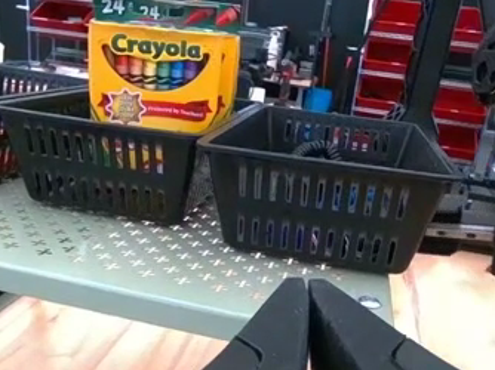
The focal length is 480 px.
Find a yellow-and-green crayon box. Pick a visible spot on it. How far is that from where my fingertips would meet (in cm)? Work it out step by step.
Where the fingertips would meet: at (309, 305), depth ≈ 11.0 cm
Yellow-and-green crayon box: at (163, 68), depth ≈ 26.6 cm
Ahead = object depth - fingertip depth = 26.6 - 11.0 = 15.6 cm
Right of the fingertips ≈ -6.6 cm
Down from the fingertips ≈ -10.4 cm
Distance = √(ahead² + right² + down²) = √(15.6² + (-6.6)² + (-10.4)²) = 19.9 cm
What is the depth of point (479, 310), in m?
0.524
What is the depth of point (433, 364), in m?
0.066
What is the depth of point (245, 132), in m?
0.275
